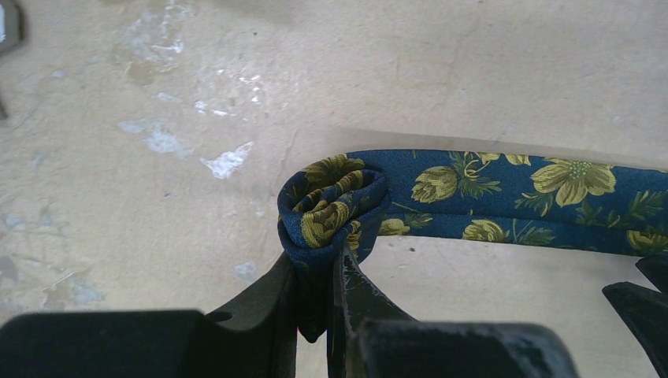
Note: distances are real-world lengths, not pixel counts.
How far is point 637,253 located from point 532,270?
56mm

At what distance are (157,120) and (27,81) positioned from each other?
2.72 inches

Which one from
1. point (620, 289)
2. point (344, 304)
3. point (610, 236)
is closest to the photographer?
point (344, 304)

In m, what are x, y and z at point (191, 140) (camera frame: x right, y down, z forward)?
(-0.081, -0.028, 0.185)

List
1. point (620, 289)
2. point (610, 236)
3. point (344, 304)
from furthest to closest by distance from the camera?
point (610, 236) > point (620, 289) > point (344, 304)

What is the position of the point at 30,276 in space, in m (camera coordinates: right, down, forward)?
(-0.199, 0.054, 0.216)

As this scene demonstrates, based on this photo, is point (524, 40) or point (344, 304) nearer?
point (344, 304)

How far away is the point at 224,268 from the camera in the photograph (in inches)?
8.28

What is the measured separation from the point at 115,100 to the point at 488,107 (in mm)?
197

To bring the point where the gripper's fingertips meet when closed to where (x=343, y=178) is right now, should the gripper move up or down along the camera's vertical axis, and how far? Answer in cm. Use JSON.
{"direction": "up", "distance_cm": 3.1}

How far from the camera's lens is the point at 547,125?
177mm

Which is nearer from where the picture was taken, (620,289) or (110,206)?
(620,289)

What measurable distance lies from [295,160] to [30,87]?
145 millimetres

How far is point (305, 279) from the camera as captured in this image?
11.8 cm

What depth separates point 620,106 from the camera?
173 mm

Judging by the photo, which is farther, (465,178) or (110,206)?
(110,206)

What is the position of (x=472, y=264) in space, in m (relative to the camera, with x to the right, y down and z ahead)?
(0.081, 0.044, 0.205)

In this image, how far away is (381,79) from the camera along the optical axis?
0.172 meters

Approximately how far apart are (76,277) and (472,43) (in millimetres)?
272

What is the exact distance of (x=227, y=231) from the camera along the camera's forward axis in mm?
202

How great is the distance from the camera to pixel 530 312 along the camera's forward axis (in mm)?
215

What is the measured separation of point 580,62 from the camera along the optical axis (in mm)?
167

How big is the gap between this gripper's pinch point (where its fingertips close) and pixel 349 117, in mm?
73

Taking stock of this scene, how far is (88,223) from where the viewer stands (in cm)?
20.3

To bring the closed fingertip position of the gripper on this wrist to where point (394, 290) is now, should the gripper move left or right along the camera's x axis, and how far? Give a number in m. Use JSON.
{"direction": "right", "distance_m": 0.042}

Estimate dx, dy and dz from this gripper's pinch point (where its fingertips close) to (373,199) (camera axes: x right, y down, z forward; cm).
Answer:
(2.3, -2.2, 0.6)

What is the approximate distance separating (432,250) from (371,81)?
10.4cm
